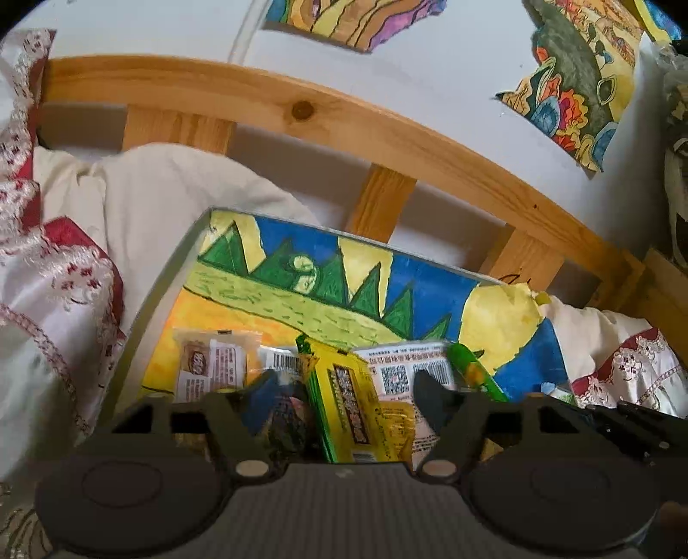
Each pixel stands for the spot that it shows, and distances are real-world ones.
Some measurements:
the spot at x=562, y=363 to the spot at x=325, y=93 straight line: 34 cm
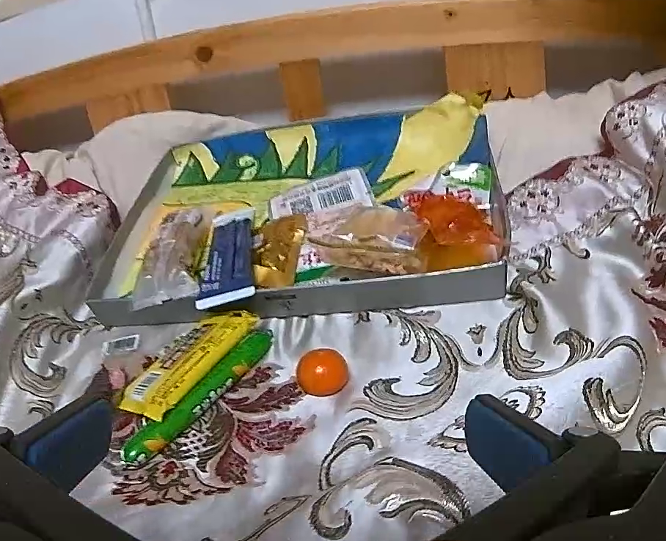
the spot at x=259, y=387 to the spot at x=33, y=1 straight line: 65 cm
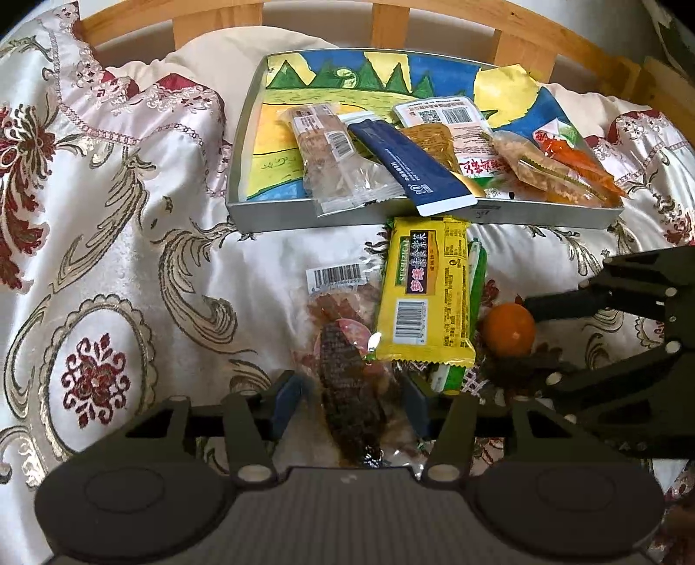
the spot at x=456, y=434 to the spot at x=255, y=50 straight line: 42 cm
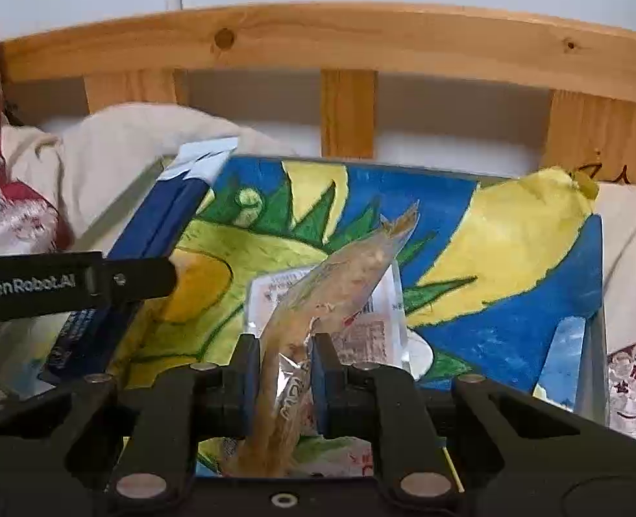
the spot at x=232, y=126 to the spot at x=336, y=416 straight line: 37 cm
